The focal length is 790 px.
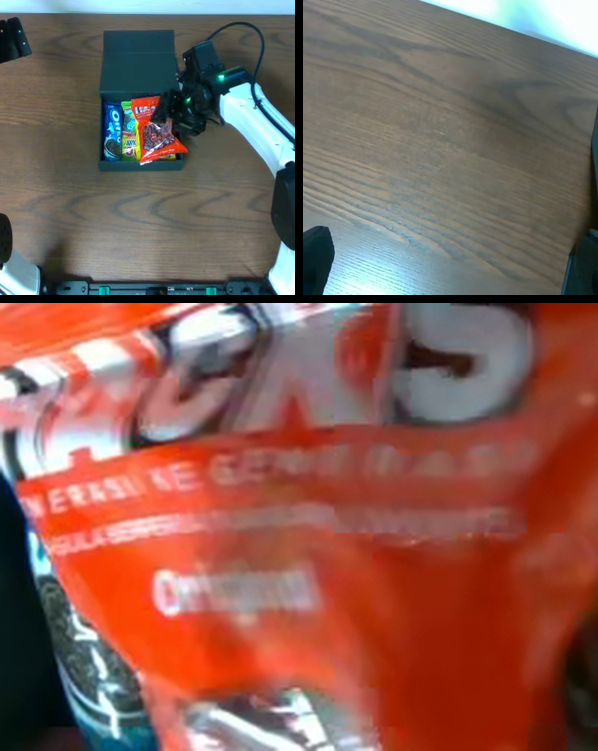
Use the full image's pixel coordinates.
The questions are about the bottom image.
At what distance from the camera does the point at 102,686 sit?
221 millimetres

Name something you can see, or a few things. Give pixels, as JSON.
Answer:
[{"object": "red bag", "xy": [359, 432]}]

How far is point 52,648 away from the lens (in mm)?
236

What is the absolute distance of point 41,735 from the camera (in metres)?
0.237

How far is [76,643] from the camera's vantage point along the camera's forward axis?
21.9 centimetres
